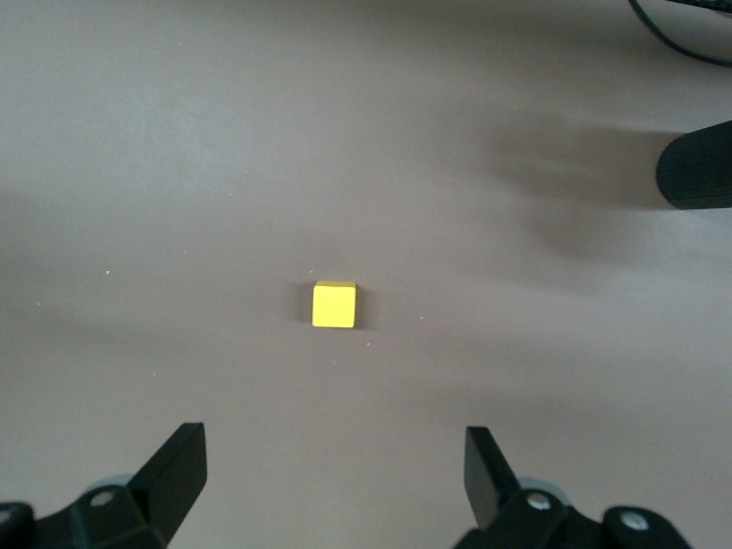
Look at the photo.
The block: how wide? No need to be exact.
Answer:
2 inches.
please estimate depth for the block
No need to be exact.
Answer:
21 inches.
